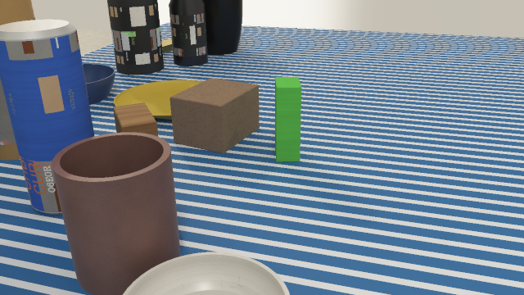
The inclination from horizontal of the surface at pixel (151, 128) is 90 degrees.
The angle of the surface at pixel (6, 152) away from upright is 0 degrees.
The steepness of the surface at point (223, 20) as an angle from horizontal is 85 degrees.
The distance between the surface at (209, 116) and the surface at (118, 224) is 20.0 cm.
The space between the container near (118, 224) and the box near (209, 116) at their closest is 13.4 cm.
